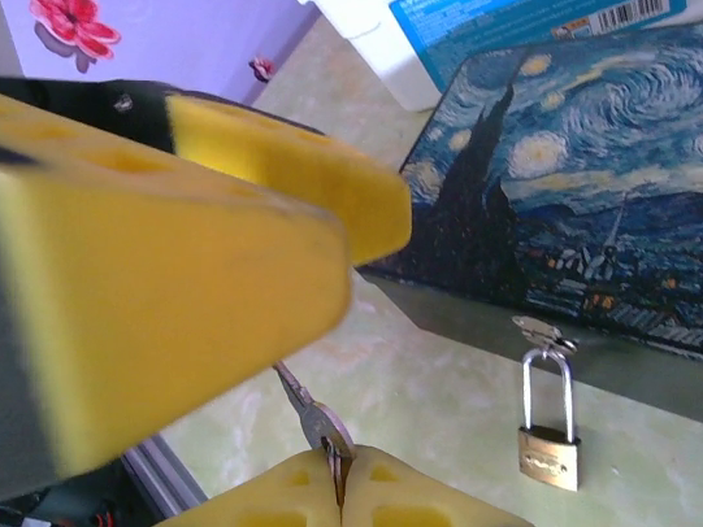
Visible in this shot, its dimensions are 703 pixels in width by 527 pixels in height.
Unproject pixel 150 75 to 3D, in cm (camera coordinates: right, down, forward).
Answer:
(-27.8, -25.9, 69.1)

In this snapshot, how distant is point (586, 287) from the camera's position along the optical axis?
0.221 m

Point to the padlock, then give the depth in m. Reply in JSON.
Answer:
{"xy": [549, 457], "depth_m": 0.254}

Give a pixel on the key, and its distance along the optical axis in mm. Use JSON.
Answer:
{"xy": [324, 427], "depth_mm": 92}

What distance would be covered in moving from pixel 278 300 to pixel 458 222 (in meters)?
0.232

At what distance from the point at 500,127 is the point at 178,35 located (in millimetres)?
573

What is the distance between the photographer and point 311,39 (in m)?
0.724

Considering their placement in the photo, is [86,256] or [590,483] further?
[590,483]

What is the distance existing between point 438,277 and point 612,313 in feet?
0.280

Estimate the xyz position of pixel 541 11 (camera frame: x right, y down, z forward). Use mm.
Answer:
(138, -184, 377)

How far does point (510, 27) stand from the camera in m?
0.391

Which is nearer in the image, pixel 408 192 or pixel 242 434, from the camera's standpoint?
pixel 408 192

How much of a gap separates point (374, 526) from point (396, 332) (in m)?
0.305

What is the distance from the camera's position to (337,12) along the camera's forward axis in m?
0.397

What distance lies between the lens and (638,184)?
0.233m

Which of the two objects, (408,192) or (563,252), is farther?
(563,252)

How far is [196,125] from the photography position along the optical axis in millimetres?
117

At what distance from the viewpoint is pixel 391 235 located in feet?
0.374

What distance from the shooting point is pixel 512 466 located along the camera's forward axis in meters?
0.279
